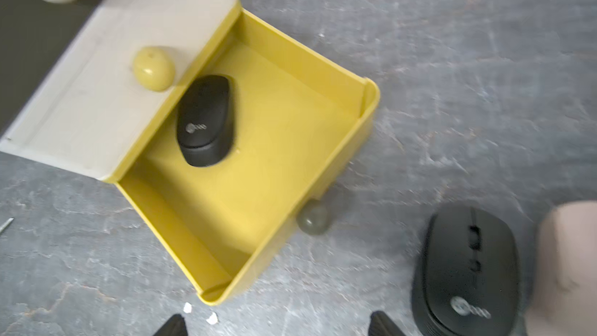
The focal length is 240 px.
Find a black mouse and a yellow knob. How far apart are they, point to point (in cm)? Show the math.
Black mouse: at (466, 285), depth ≈ 16.1 cm
Yellow knob: at (153, 64), depth ≈ 17.0 cm
Offset across the image ≈ 25.4 cm
Depth offset = 17.0 − 16.1 = 0.9 cm
Distance = √(offset across the image² + depth offset²) = √(25.4² + 0.9²) = 25.4 cm
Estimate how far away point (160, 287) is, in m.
0.257
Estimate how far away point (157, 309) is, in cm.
25.2
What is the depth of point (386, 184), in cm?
21.7
